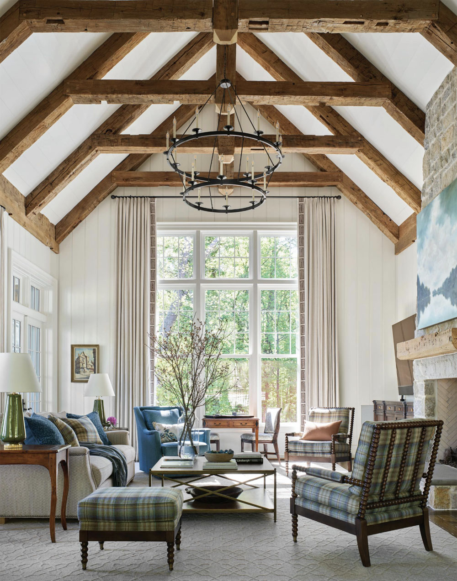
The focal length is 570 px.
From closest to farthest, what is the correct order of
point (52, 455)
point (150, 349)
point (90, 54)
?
point (52, 455) < point (90, 54) < point (150, 349)

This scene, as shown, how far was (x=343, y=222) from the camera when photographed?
8.72 meters

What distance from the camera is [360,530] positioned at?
138 inches

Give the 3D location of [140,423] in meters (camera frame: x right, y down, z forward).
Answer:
(-1.07, 1.61, 6.86)

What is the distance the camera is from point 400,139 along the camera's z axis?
645cm

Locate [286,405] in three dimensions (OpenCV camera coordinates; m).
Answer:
(0.89, 1.74, 8.61)

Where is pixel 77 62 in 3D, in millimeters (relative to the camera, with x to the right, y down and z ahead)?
(-1520, -2294, 5695)

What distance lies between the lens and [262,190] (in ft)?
16.6

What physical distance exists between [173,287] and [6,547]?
518 centimetres

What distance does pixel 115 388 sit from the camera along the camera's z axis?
8.27 meters

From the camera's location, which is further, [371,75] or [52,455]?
[371,75]

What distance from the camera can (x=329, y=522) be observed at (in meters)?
3.76

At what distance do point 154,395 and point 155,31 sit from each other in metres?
5.19

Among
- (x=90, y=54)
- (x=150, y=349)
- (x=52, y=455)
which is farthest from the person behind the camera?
(x=150, y=349)

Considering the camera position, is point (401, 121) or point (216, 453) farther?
point (401, 121)

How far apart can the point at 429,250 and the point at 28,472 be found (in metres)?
4.11

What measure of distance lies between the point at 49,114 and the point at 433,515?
17.0ft

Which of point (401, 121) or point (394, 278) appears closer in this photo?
point (401, 121)

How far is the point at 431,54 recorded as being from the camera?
5.03 metres

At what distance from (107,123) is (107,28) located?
2.47m

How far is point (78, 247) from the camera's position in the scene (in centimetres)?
861

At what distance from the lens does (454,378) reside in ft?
17.5

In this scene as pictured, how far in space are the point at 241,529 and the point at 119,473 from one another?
144 centimetres
